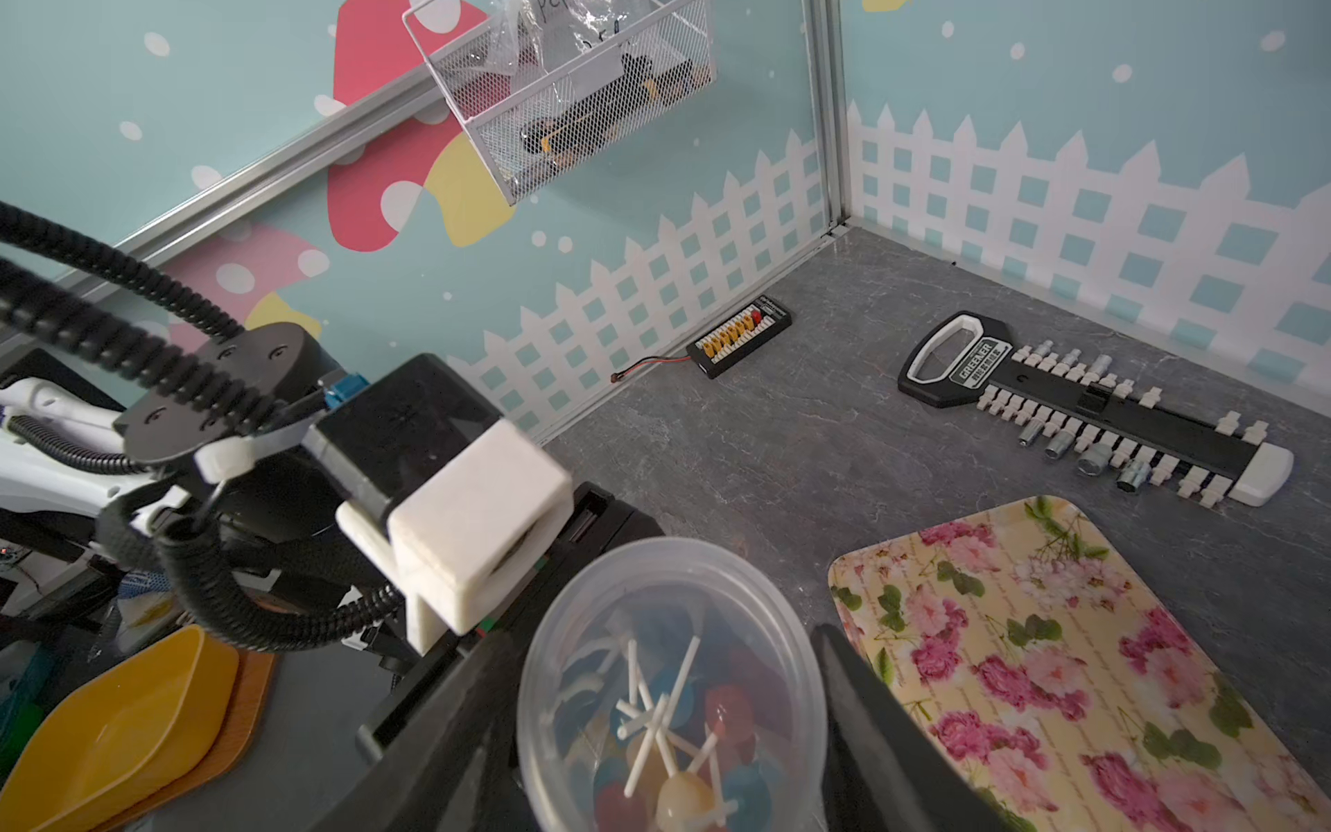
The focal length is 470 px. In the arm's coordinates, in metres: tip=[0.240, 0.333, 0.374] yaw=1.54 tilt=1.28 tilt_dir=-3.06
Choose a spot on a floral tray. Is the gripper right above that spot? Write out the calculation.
Floral tray: at (1083, 715)
Going straight down, the gripper lands: below the image
Error right in the image ≈ 0.192 m
Error up in the image ≈ 0.062 m
Image right, in the arm's axes = (cos(yaw), sin(yaw)) = (cos(1.54), sin(1.54)) = (0.031, 1.000)
Image up, in the arm's axes = (-sin(yaw), cos(yaw)) = (-1.000, 0.031)
Move = error right · image right + error up · image up = 0.192 · (0.031, 1.000) + 0.062 · (-1.000, 0.031) = (-0.056, 0.194) m
New position = tip + move = (0.240, 0.333) + (-0.056, 0.194) = (0.184, 0.527) m
Distance to move = √((-0.056)² + 0.194²) = 0.202 m
Lined up (within 0.02 m)? 0.202 ≥ 0.02, so no
